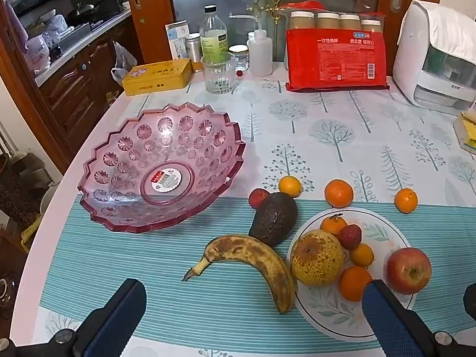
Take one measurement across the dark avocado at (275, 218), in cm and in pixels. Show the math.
Physical span ≈ 5.6 cm
Endpoints: (256, 208), (293, 228)
Span in the image = sqrt((293 - 256)^2 + (228 - 208)^2) = 42 px
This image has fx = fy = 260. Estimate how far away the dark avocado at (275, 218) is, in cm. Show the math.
Distance = focal length * physical span / span in the image = 260 * 5.6 / 42 = 34.7 cm
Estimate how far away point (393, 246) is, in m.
0.354
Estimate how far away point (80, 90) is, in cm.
122.2
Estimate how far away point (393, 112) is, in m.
0.547
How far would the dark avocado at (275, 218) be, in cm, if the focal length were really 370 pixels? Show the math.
Distance = focal length * physical span / span in the image = 370 * 5.6 / 42 = 49.3 cm
